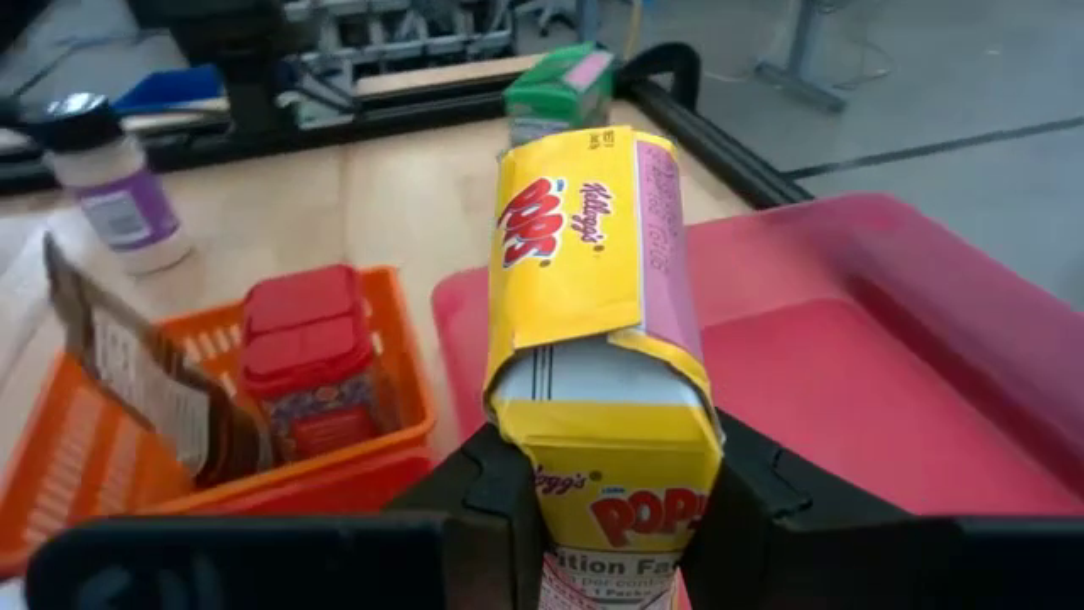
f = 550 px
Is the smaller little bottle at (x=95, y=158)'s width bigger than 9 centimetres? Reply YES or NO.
NO
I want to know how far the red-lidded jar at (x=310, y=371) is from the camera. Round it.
~19 centimetres
